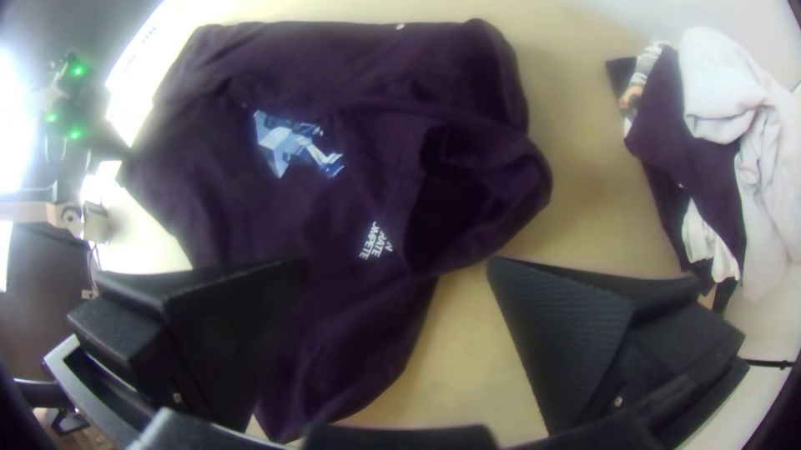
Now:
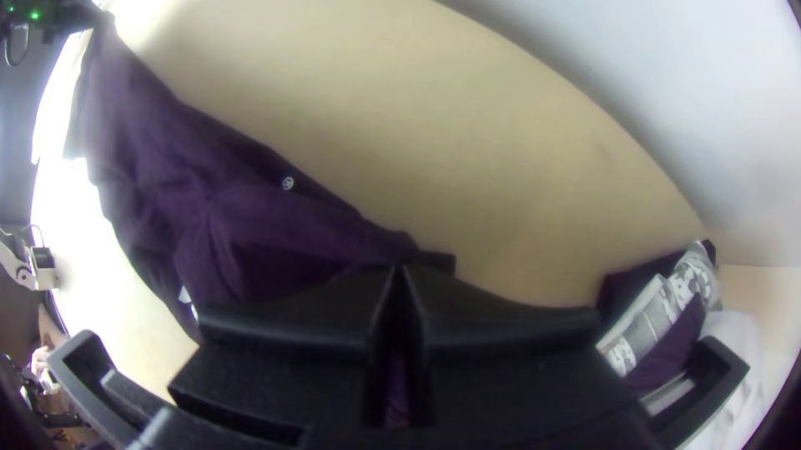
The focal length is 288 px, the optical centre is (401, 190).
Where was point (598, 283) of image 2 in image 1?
[603, 72]
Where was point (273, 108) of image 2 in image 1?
[374, 13]
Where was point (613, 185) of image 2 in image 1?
[584, 26]
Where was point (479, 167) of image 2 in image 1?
[501, 20]
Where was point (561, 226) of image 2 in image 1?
[560, 41]
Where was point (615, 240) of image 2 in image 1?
[601, 51]
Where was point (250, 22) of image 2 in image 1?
out of view
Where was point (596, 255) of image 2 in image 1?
[592, 57]
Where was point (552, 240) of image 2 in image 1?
[558, 47]
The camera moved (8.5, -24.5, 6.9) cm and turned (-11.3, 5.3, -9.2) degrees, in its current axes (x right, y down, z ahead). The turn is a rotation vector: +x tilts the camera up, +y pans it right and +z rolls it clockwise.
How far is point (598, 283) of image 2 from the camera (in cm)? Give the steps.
In image 1: (603, 72)
Lens distortion: too large to triangulate
Estimated depth ≈ 19.8 cm
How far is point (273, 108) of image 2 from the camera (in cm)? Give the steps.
In image 1: (374, 13)
Lens distortion: too large to triangulate
Estimated depth ≈ 21.5 cm
